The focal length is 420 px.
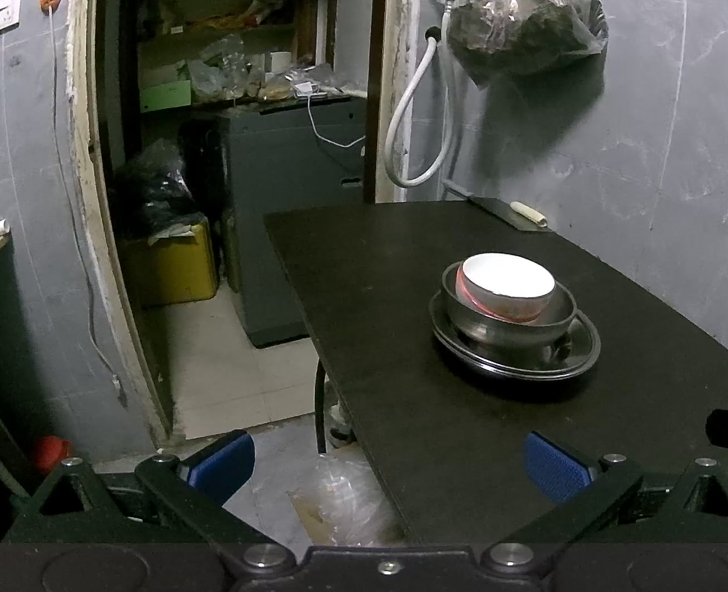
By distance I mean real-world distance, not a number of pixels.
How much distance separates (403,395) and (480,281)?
117mm

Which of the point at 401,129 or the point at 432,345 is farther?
the point at 401,129

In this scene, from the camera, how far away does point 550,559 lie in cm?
5.0

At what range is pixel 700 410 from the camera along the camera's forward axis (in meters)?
0.30

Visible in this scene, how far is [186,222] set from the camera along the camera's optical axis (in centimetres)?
168.5

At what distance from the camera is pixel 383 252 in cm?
57.4

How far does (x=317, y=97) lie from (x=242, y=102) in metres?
0.74

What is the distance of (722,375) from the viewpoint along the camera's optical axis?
1.140ft

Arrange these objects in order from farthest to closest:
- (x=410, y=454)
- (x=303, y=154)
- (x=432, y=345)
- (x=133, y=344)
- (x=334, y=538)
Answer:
(x=303, y=154), (x=133, y=344), (x=334, y=538), (x=432, y=345), (x=410, y=454)

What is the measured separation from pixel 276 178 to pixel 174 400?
2.690 feet

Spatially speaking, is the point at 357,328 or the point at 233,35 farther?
the point at 233,35

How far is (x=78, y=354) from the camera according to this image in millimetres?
906

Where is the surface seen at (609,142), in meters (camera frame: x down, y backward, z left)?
(-0.253, -0.552, -0.381)

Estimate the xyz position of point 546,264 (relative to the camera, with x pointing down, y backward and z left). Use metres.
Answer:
(-0.050, -0.573, -0.266)

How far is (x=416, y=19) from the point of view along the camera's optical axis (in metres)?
0.84

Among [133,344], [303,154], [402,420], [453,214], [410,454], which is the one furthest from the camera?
[303,154]

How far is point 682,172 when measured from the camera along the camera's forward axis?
0.44 m

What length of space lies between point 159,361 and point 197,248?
0.53 m

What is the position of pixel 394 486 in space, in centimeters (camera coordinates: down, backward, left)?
(12.3, -25.3, -1.9)

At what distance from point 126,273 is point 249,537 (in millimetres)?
1141

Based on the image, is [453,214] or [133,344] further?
[133,344]

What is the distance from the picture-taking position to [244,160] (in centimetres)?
122.7

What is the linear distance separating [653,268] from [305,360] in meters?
1.24
